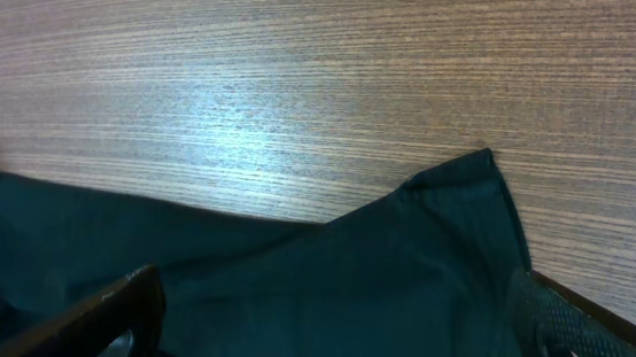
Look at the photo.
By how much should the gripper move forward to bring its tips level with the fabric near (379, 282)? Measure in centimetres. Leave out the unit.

7.6

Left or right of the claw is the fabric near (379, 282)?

right

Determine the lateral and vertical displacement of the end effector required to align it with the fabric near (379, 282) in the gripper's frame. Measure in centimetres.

right 1.8; down 7.3

